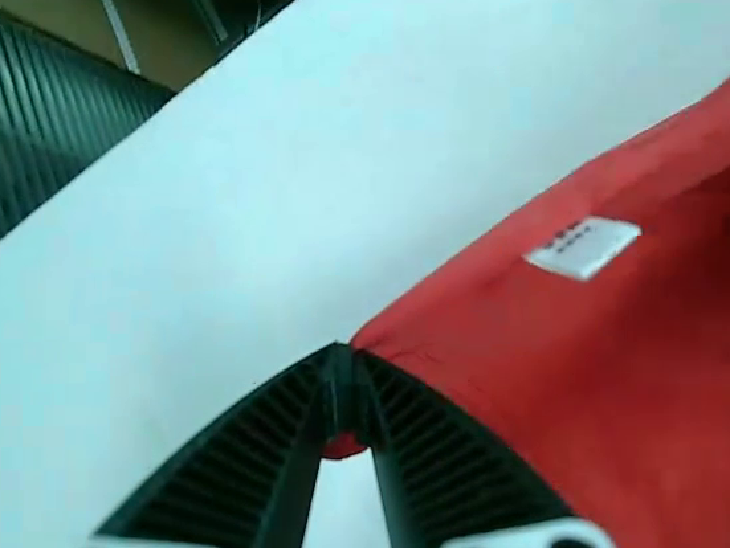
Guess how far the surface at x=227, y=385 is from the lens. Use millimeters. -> I'd say 307 millimeters.
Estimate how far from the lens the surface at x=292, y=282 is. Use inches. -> It's about 11.8 inches away.
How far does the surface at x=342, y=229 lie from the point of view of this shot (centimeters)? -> I'd say 29.4 centimeters.
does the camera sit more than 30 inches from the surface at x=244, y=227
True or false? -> false
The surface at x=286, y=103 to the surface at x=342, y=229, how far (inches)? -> The distance is about 3.2 inches.
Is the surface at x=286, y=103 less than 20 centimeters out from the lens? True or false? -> false
